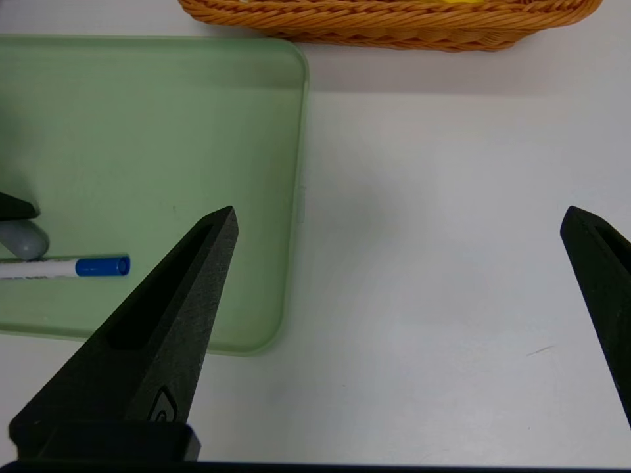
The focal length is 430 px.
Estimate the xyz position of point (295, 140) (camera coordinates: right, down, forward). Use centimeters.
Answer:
(-1.6, -8.3, 37.1)

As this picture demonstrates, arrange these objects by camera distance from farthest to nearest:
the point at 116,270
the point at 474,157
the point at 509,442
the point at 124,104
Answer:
the point at 124,104 → the point at 116,270 → the point at 474,157 → the point at 509,442

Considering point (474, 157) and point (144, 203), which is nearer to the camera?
point (474, 157)

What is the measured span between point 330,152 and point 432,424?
23.3 cm

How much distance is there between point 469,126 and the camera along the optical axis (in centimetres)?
34.7

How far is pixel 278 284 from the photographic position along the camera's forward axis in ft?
1.16

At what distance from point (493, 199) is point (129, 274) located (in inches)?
12.21

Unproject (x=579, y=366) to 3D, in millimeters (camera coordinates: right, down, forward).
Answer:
(200, 99, 301)

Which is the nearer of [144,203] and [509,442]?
[509,442]

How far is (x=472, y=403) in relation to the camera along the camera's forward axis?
0.31m

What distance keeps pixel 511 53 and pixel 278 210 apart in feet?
0.79

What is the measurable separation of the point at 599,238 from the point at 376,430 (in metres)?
0.28

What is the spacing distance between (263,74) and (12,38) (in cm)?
24.6

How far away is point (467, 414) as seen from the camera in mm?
311

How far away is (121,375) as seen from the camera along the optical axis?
7.0 centimetres

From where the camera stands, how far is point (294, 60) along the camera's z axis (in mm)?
383

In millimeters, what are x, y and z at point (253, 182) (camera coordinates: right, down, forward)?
(-52, -46, 372)

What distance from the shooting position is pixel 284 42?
0.38 metres

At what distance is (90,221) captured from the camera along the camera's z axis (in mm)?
394

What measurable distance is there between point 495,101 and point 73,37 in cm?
39.0

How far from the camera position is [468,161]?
34.2 cm

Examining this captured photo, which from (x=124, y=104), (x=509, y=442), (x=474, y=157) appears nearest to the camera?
(x=509, y=442)
